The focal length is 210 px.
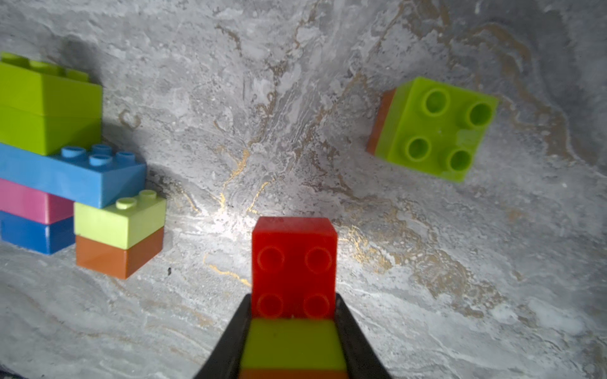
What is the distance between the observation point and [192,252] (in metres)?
0.149

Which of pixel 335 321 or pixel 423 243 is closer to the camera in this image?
pixel 335 321

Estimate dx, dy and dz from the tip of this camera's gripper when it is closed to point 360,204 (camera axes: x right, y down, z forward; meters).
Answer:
(0.040, -0.040, 0.036)

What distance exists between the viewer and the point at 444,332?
14.6cm

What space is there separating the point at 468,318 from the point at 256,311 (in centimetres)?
15.1

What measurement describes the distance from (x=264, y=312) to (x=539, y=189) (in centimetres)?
16.1

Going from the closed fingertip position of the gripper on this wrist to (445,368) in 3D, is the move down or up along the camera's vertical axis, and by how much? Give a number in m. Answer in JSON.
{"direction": "down", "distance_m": 0.072}

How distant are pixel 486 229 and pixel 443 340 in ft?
0.260

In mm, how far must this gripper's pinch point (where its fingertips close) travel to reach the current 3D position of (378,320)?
87

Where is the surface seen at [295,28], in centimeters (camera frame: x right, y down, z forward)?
(0.1, -7.8, 11.3)

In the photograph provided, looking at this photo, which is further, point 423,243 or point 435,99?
point 423,243

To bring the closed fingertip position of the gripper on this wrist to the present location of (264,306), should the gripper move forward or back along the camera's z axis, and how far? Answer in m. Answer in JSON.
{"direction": "back", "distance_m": 0.019}

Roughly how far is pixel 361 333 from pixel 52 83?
0.576 feet

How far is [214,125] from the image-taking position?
128 millimetres

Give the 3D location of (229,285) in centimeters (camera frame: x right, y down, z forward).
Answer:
(-4.7, 6.7, 15.3)

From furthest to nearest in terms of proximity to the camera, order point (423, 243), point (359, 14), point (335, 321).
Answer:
point (423, 243) > point (359, 14) > point (335, 321)

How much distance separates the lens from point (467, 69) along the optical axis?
11.0cm

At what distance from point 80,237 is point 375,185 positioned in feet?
0.559

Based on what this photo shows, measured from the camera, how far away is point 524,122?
11.3 cm

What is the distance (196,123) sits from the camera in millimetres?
129

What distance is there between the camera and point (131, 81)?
127 millimetres

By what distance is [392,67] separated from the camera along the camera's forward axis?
0.113m

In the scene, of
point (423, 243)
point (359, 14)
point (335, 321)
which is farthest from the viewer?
point (423, 243)

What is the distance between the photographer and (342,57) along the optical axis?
4.50 inches

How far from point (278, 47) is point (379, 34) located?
0.175ft

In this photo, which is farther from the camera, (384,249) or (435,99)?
(384,249)

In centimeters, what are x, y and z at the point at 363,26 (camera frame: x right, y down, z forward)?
(3.6, -7.7, 11.0)
